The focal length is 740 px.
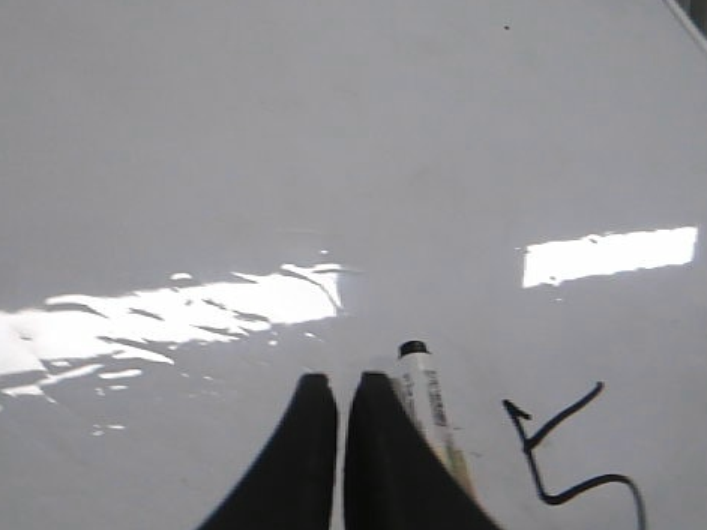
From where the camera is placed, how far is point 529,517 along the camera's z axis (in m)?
0.353

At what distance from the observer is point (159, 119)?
379mm

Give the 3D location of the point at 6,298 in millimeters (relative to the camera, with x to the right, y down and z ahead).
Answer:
(-138, 13, 297)

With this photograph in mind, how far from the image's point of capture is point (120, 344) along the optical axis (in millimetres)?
308

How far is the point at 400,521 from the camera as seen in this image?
2.97 inches

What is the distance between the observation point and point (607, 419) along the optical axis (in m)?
0.408

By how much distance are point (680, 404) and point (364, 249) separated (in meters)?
0.209

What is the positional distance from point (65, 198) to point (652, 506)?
324 millimetres

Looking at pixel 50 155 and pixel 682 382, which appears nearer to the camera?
pixel 50 155

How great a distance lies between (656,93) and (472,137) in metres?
0.244

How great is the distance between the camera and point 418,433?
0.093 metres

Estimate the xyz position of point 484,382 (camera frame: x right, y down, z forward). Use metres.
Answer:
(0.067, 0.059, 0.384)

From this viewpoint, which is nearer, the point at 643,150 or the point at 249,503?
the point at 249,503

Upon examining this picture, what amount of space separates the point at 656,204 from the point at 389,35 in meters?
0.230

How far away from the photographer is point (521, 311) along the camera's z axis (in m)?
0.424

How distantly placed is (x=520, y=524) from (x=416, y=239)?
15.4 cm

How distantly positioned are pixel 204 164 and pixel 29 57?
10.0 centimetres

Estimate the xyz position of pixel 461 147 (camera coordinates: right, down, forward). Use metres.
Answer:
(0.070, -0.076, 0.479)

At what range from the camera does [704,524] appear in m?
0.399

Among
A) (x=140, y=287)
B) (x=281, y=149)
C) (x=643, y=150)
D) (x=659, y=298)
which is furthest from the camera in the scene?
(x=643, y=150)

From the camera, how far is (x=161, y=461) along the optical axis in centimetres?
29.1

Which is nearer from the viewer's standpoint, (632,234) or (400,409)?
(400,409)

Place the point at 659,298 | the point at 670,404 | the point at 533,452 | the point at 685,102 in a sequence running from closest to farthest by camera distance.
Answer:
the point at 533,452 < the point at 670,404 < the point at 659,298 < the point at 685,102
